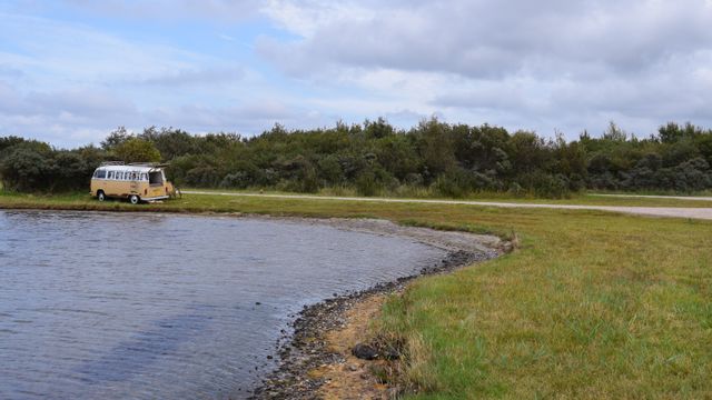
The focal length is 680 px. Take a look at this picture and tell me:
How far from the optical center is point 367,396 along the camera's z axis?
8469 mm

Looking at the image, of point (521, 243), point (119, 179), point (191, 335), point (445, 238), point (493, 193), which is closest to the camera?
point (191, 335)

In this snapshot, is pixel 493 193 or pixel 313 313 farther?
pixel 493 193

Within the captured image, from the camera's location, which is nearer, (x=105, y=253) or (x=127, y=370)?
(x=127, y=370)

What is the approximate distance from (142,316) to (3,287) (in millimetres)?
4638

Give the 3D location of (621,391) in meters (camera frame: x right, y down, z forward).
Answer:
(2.81, 2.03, 7.21)

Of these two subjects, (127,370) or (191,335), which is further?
(191,335)

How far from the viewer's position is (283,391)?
895 centimetres

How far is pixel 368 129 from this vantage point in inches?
2901

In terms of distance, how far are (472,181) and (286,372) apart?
41.0 meters

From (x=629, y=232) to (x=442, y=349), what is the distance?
51.8 feet

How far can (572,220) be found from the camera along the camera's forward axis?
28.0m

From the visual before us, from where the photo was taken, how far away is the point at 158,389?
9.16 m

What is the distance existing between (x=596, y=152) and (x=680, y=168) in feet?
26.4

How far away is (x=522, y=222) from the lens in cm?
2791

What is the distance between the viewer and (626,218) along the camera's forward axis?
94.9 feet

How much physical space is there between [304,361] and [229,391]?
1.53 metres

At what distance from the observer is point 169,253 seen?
69.5ft

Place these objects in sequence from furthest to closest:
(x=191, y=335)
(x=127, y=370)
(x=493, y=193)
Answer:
(x=493, y=193) > (x=191, y=335) > (x=127, y=370)

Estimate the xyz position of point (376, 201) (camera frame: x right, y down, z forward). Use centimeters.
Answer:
(121, 10, 4012)

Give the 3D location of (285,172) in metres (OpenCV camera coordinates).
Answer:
(-5.92, -2.28, 57.06)

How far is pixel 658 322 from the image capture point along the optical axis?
990 cm

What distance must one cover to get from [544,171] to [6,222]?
130 feet
